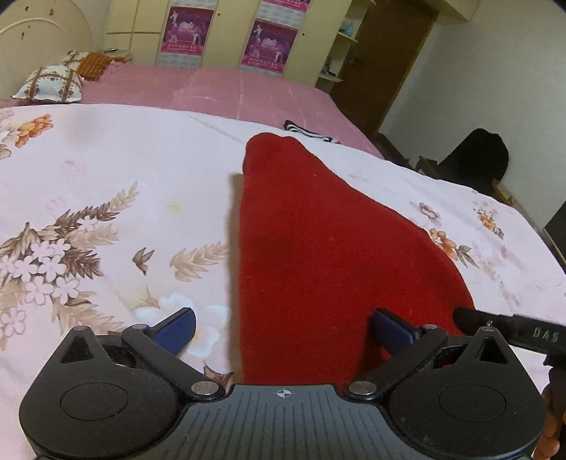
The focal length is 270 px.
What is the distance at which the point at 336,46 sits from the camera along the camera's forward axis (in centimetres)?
240.4

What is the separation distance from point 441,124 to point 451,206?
8.793ft

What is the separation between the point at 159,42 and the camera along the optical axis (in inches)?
69.32

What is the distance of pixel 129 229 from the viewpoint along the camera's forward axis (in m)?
0.190

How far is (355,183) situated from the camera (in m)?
0.354

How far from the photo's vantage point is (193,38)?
1818 millimetres

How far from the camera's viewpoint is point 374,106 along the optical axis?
3.039 metres

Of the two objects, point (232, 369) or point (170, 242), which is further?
point (170, 242)

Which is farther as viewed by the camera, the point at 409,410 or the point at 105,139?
the point at 105,139

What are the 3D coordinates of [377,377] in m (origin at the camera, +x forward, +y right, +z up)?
(0.063, 0.026, -0.041)

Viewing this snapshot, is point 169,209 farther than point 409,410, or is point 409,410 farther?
point 169,209

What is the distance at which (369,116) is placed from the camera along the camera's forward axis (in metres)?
3.138

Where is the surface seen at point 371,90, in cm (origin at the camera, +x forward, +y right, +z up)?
(287.8, 109.1, 174.4)

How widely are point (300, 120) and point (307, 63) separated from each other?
153.1 cm

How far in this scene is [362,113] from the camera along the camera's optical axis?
309.3 cm

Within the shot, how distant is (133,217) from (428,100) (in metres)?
3.381

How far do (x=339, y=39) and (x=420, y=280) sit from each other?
3072 millimetres

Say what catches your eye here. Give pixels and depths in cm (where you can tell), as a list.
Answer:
- striped cloth [307, 132]
- red garment [313, 249]: 14.4 cm
- floral bedsheet [105, 184]: 21.4 cm
- pink bed cover [212, 87]: 117.0 cm
